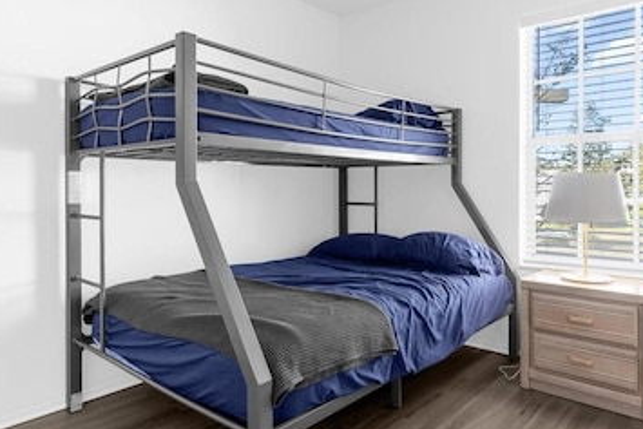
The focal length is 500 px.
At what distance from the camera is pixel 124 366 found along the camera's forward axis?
2198mm

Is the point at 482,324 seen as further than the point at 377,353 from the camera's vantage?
Yes

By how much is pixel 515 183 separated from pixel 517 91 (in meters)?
0.59

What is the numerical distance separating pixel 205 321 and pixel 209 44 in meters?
0.98

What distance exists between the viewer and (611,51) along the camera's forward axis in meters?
2.84

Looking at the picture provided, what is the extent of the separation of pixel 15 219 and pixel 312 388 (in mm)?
1655

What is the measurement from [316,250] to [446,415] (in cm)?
158

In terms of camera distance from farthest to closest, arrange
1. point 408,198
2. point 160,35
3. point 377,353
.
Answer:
point 408,198
point 160,35
point 377,353

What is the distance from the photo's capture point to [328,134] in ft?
7.29

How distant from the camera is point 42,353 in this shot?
100 inches

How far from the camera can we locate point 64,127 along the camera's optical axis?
254cm

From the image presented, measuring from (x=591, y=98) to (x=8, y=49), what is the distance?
312cm

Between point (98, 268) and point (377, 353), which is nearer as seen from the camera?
point (377, 353)

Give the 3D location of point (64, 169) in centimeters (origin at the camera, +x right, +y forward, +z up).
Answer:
(-126, 255, 23)

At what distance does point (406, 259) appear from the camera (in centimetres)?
306

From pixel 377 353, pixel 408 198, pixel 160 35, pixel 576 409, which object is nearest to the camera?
pixel 377 353

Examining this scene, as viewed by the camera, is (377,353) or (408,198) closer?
(377,353)

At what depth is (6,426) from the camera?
94.7 inches

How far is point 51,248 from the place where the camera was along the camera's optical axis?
8.41 ft

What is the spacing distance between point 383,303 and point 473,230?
1458 mm

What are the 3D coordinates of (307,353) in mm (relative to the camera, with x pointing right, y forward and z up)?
(-41, 1666, -452)

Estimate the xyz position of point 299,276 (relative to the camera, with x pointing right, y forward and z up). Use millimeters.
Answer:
(-110, 2817, -337)

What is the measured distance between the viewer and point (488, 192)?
10.8 feet
